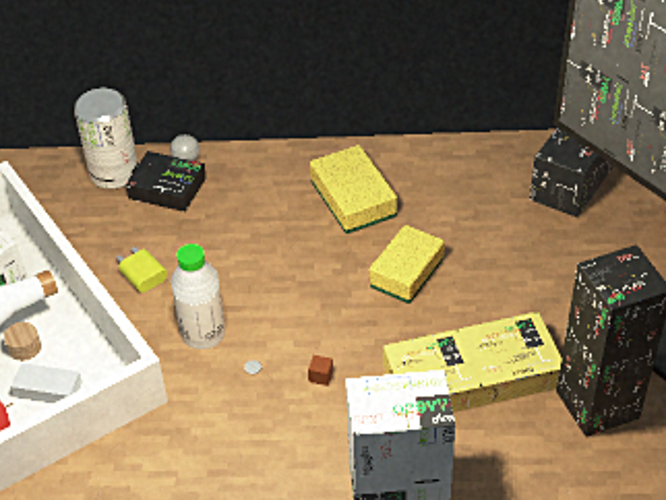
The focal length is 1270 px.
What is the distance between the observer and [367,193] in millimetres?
1592

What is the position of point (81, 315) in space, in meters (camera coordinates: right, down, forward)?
(-0.302, 0.078, 1.509)

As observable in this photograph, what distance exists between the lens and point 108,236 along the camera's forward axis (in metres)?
1.604

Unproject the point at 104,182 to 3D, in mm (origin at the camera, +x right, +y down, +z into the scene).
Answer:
(-299, -88, 1653)

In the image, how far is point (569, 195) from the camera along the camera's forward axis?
5.189 feet

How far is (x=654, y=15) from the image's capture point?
4.212 feet

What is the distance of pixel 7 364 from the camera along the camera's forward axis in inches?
57.45

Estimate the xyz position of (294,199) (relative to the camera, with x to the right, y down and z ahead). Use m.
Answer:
(-0.050, -0.065, 1.640)

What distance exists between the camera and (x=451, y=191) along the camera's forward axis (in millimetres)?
1641

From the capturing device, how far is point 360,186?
5.249 feet

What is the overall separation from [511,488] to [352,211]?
416mm

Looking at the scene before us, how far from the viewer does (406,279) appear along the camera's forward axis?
1491 millimetres

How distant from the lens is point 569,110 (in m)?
1.459
